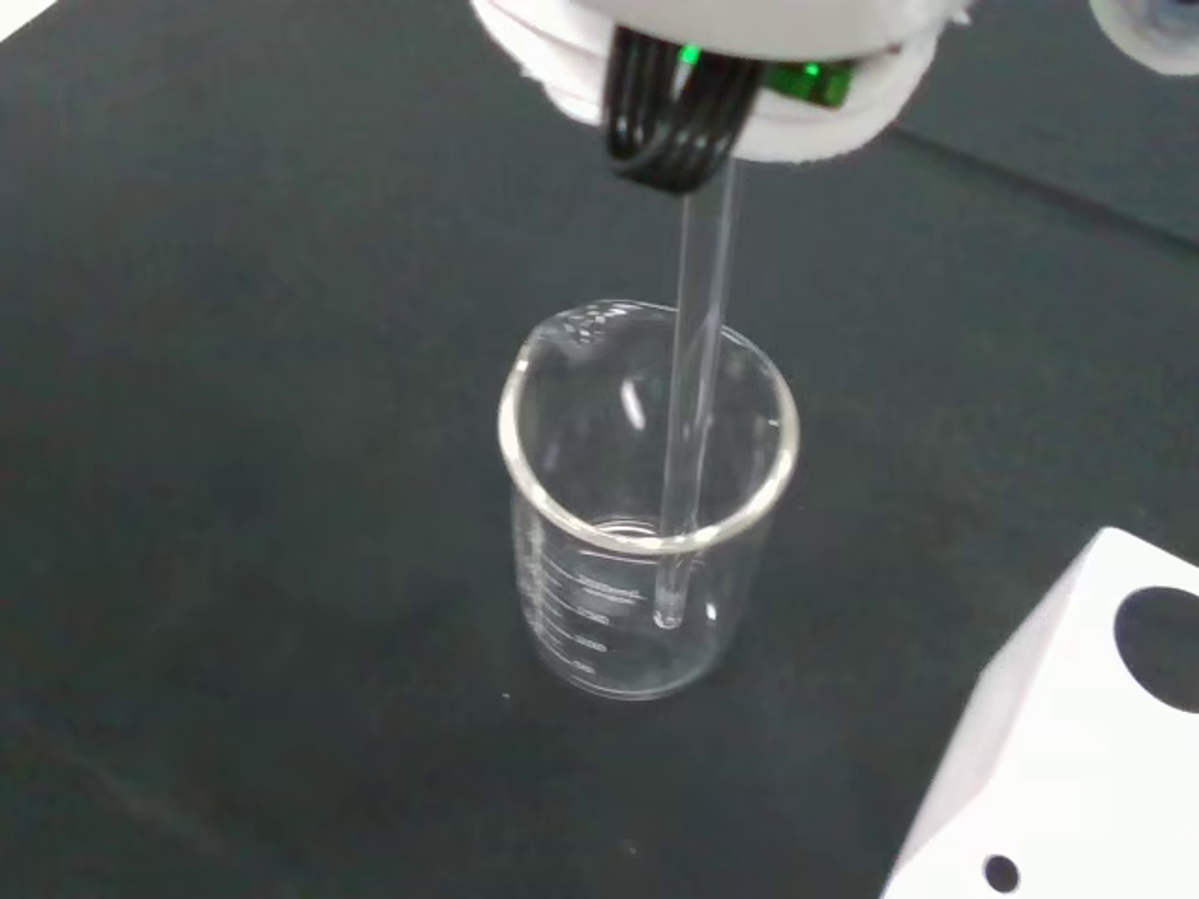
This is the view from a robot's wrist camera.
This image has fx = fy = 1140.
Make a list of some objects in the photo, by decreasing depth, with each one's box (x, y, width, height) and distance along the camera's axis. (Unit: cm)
- clear glass beaker: [498, 302, 302, 397], 29.6 cm
- white box with holes: [884, 530, 315, 369], 23.3 cm

